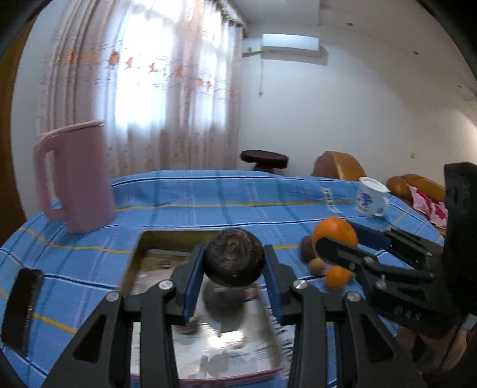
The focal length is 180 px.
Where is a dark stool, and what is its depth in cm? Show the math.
Location: (265, 161)
Edges: (240, 157), (287, 164)
Size in pixels = √((287 − 240)² + (164 − 157)²) = 48 px
Physical size ≈ 56.8 cm
Distance from the camera = focal length × physical size / size in pixels = 180 × 56.8 / 48 = 213.0 cm
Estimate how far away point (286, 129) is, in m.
2.347
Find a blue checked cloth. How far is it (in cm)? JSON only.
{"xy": [280, 209], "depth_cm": 43.3}
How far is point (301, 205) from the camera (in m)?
0.457
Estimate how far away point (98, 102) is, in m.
0.668
